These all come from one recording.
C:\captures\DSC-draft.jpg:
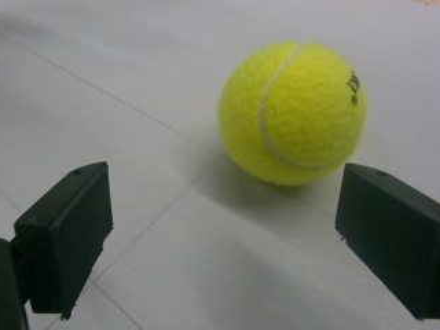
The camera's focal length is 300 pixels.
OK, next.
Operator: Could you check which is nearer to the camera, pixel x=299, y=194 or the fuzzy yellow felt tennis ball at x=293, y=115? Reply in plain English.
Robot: Of pixel x=299, y=194 and the fuzzy yellow felt tennis ball at x=293, y=115, the camera is closer to the fuzzy yellow felt tennis ball at x=293, y=115.
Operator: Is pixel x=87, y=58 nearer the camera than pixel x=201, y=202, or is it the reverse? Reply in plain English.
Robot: Out of pixel x=87, y=58 and pixel x=201, y=202, closest to the camera is pixel x=201, y=202.
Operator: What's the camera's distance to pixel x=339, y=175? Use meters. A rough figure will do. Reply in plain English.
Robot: The picture puts pixel x=339, y=175 at a depth of 0.17 meters.
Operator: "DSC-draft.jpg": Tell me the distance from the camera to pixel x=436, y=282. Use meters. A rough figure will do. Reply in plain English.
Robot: The estimated depth of pixel x=436, y=282 from the camera is 0.07 meters.
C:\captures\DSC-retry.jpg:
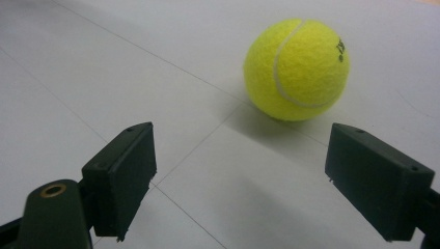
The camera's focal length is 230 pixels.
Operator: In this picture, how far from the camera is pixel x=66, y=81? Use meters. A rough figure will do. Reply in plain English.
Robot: The camera is separated from pixel x=66, y=81 by 0.20 meters.
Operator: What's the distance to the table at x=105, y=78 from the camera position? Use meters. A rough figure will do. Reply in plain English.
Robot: The picture puts the table at x=105, y=78 at a depth of 0.20 meters.
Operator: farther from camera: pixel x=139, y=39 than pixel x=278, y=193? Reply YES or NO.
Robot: YES.
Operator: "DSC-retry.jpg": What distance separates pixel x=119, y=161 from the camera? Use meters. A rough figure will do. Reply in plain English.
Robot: From where the picture was taken, pixel x=119, y=161 is about 0.07 meters away.
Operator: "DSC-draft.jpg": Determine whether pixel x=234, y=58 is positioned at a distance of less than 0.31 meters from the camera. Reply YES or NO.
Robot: YES.
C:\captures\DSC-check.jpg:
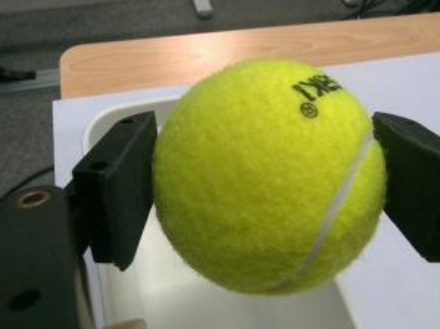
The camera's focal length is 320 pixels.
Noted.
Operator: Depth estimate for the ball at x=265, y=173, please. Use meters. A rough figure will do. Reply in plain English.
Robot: The range from the camera to the ball at x=265, y=173 is 0.08 meters.
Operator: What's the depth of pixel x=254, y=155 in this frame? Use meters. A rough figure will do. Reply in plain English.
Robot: The depth of pixel x=254, y=155 is 0.08 meters.
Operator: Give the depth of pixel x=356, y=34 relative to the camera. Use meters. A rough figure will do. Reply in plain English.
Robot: Pixel x=356, y=34 sits 0.42 meters from the camera.
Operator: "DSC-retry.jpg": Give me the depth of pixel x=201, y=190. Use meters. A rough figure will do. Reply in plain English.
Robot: Pixel x=201, y=190 sits 0.14 meters from the camera.
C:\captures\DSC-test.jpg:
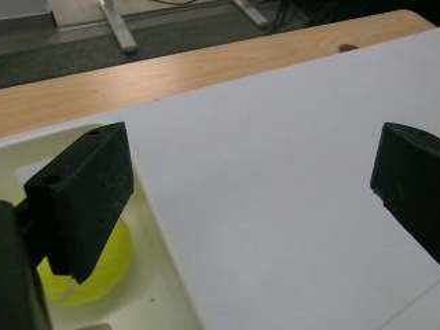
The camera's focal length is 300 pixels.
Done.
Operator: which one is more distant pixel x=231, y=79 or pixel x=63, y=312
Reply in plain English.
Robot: Comparing pixel x=63, y=312 and pixel x=231, y=79, the more distant object is pixel x=231, y=79.
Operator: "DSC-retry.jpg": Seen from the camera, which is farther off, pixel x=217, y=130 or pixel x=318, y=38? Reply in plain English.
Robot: Comparing pixel x=217, y=130 with pixel x=318, y=38, the object at greater depth is pixel x=217, y=130.
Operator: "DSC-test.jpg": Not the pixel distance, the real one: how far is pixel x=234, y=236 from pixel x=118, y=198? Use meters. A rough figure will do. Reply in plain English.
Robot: The segment joining pixel x=234, y=236 and pixel x=118, y=198 has a length of 0.18 meters.
